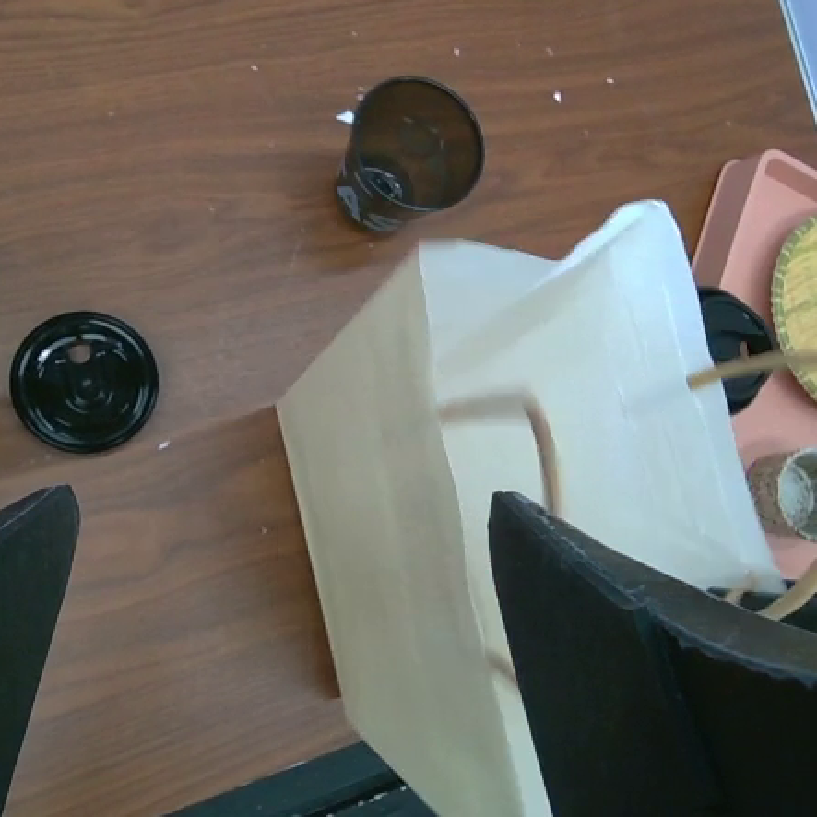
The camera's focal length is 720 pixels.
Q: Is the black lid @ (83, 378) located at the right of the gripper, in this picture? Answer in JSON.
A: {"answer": false}
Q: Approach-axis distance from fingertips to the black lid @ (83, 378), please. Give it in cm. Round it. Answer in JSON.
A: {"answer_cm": 23}
